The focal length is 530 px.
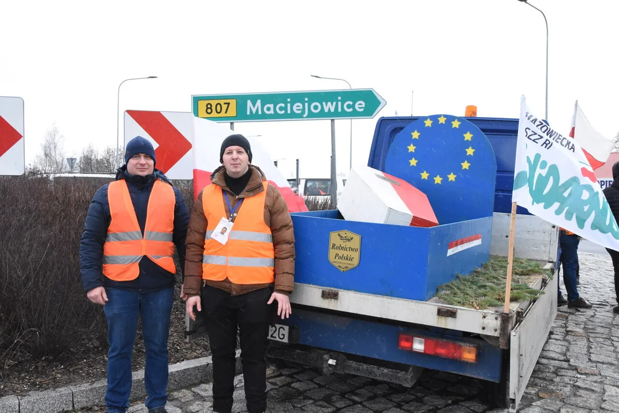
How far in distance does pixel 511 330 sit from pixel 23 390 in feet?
10.7

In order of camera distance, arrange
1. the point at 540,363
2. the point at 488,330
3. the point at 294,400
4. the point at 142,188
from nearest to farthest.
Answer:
the point at 488,330 < the point at 142,188 < the point at 294,400 < the point at 540,363

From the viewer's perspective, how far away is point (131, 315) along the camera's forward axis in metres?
3.46

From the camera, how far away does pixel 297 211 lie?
467cm

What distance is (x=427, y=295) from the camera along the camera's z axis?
3.14 m

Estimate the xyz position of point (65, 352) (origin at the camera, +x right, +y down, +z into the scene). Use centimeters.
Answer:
(-189, 113, 413)

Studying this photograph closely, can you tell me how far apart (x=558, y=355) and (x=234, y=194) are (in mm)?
3862

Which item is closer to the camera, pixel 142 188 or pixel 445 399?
pixel 142 188

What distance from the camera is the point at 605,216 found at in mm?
3369

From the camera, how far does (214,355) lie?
3551 mm

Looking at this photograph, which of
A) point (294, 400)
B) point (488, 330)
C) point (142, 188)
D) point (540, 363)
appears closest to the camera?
point (488, 330)

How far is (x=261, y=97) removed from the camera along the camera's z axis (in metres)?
6.74

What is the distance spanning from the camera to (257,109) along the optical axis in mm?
6785

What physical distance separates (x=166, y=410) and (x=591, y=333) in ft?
16.3

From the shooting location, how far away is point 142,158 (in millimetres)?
3486

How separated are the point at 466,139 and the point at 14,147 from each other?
383cm

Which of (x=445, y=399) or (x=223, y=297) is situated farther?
(x=445, y=399)

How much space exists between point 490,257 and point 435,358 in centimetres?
194

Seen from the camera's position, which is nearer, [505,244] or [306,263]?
[306,263]

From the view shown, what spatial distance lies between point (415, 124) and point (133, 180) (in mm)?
2675

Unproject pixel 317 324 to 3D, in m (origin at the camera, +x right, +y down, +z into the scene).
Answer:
(0.05, 0.82, 3.72)

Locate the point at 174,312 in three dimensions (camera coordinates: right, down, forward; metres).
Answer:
(-1.43, 1.12, 5.65)

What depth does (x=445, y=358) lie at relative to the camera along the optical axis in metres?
3.30
